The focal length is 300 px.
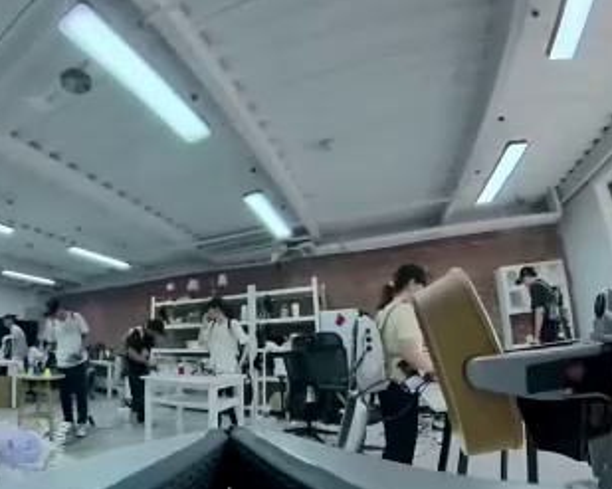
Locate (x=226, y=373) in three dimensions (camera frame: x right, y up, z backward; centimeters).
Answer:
(-68.1, -117.9, -250.1)

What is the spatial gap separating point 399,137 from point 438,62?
0.89m

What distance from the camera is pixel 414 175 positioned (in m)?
3.58

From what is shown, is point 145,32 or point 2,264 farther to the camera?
point 2,264

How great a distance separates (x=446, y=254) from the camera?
14.590 ft

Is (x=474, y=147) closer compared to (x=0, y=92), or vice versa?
(x=0, y=92)

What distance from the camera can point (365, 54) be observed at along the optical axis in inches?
77.96

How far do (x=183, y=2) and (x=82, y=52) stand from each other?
0.74 meters

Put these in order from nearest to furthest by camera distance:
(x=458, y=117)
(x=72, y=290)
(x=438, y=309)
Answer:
(x=438, y=309) < (x=458, y=117) < (x=72, y=290)

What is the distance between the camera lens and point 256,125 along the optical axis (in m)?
2.38

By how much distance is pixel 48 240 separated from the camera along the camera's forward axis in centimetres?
357.1

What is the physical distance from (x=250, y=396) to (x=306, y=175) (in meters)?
2.98

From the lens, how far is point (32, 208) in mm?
2863

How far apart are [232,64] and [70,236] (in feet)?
12.89

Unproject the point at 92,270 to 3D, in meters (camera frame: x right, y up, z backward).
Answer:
(-3.674, -0.385, -4.294)

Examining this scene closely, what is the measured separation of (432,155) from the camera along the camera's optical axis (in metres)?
3.24

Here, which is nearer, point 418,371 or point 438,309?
point 438,309

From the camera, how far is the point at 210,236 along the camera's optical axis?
4632 mm

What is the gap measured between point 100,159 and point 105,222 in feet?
5.08

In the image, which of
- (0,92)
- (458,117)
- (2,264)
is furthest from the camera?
(2,264)

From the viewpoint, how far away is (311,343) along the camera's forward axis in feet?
8.89

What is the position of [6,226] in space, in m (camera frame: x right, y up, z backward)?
(-3.444, 0.330, -2.401)

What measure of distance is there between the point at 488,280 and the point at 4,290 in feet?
25.56
